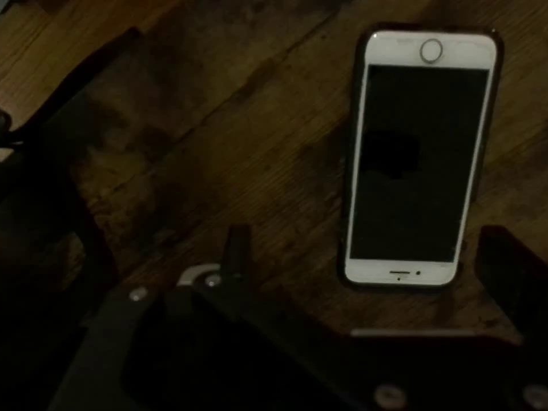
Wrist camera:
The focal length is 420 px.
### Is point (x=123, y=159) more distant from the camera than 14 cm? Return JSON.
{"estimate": true}

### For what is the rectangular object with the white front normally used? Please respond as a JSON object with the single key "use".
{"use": "making calls, sending messages and running apps"}

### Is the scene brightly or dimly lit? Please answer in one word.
Dimly

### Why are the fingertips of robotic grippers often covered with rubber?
Rubber increases friction, which helps the gripper hold objects without letting them slip.

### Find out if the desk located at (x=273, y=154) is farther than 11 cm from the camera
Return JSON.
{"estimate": true}

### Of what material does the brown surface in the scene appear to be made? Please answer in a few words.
Wood, with visible grain

